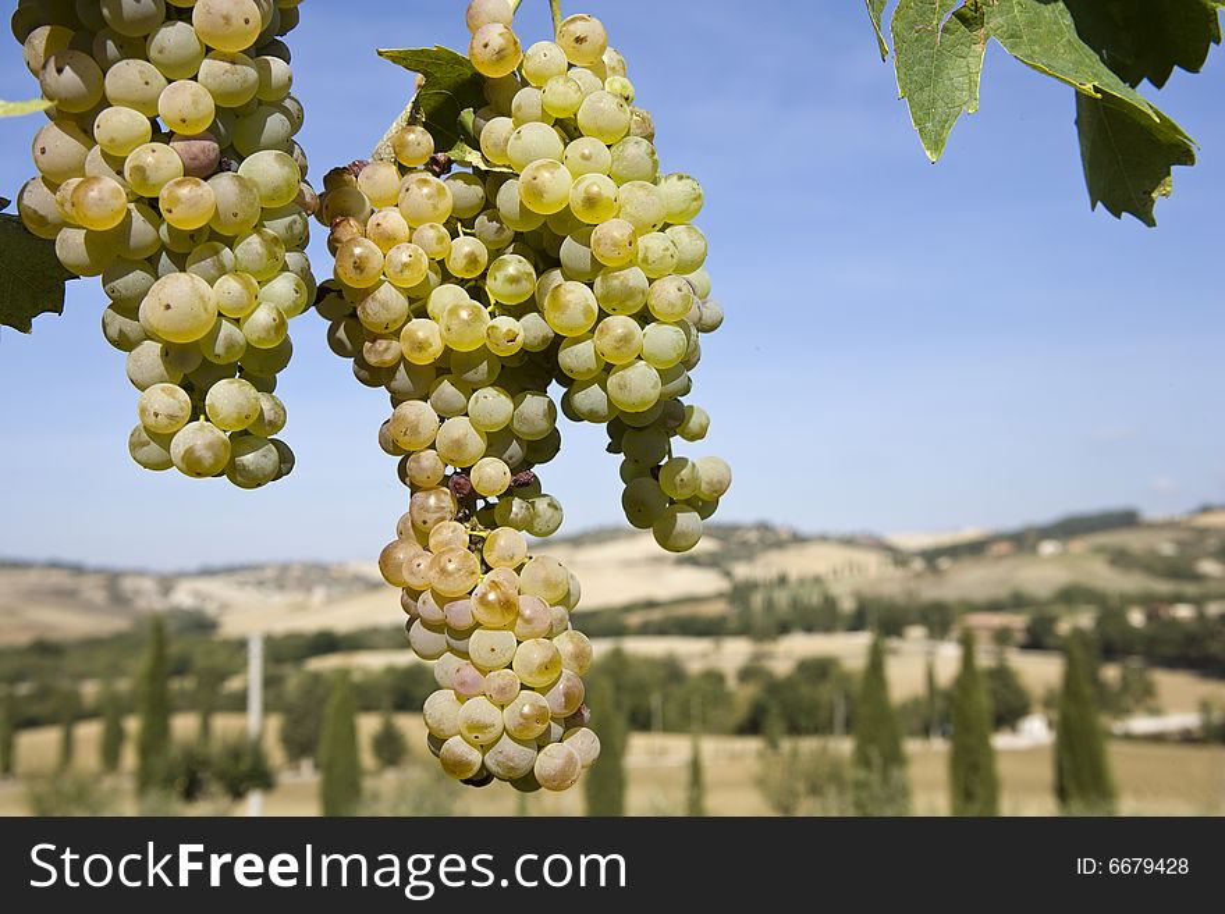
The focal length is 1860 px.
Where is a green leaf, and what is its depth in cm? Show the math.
Location: (1126, 157)
Opposite edges: (1080, 93), (1156, 224)
Size in the image = √((1156 − 1080)² + (224 − 93)²) = 151 px
Physical size ≈ 3.5 cm
Distance from the camera = focal length × physical size / size in the image = 1860 × 3.5 / 151 = 43.1 cm
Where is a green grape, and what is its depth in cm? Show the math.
Location: (178, 308)
Opposite edges: (141, 317), (215, 299)
Size in the image = √((215 − 141)² + (317 − 299)²) = 76 px
Physical size ≈ 1.7 cm
Distance from the camera = focal length × physical size / size in the image = 1860 × 1.7 / 76 = 41.6 cm
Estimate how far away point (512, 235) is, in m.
0.43
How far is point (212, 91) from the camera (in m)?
0.42
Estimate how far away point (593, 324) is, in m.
0.42
